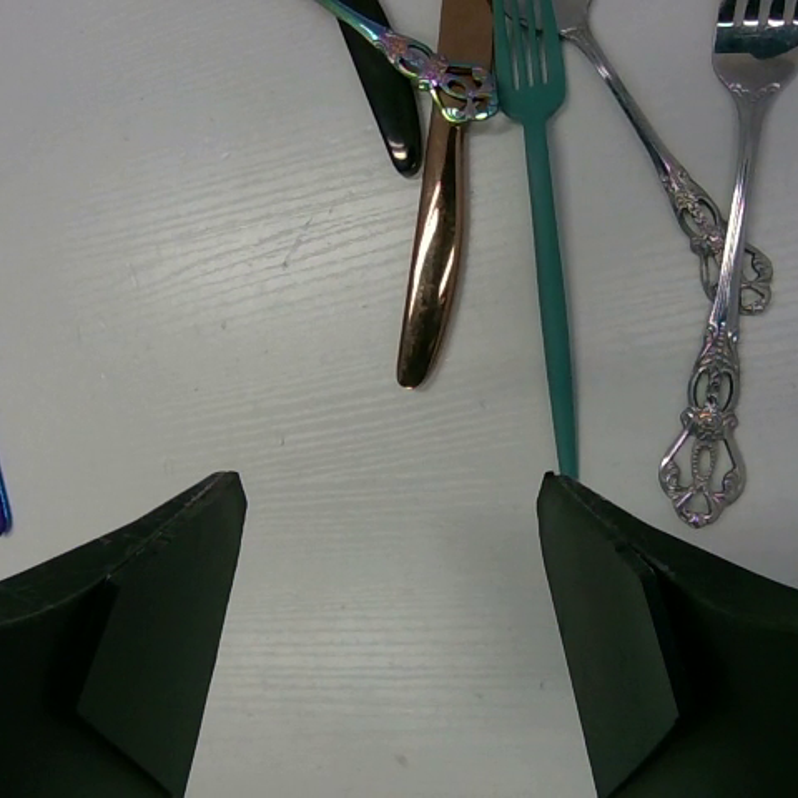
Query: If a robot told to pick up whichever of the silver fork at (725, 300) or the teal fork at (542, 250) is on the left grabbed the wrong one, which did it grab?
Result: the silver fork
Query: A person stands opposite the camera, facing it. Is 'reach right from the copper knife at (429, 216)' the right advice for getting the silver fork at (725, 300)?
Result: no
